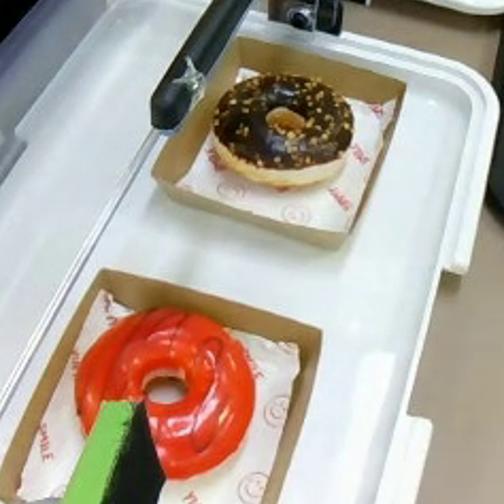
- To swap the chocolate donut at (283, 130) and the red-iced donut at (160, 343), which way should someone at the camera slide the red-iced donut at (160, 343), right or left?
- right
- Printed on a clear overhead transparency and flipped over, which side of the red-iced donut at (160, 343) would the chocolate donut at (283, 130) show up on, left or right?
- left
